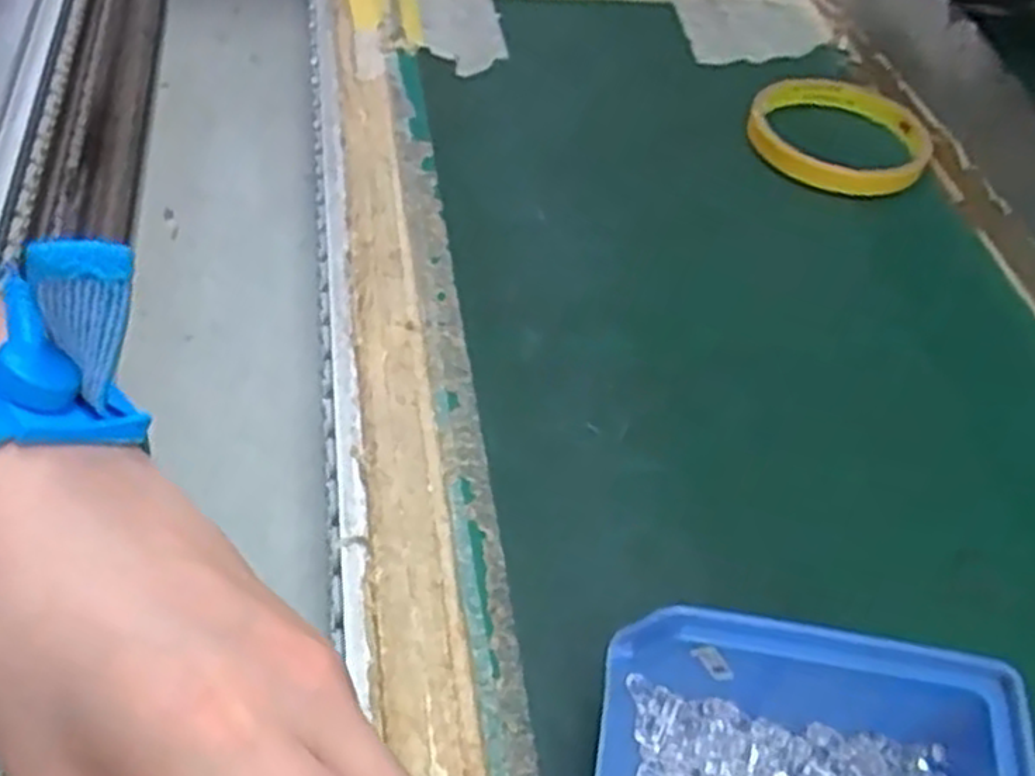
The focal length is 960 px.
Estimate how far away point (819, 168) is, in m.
0.45
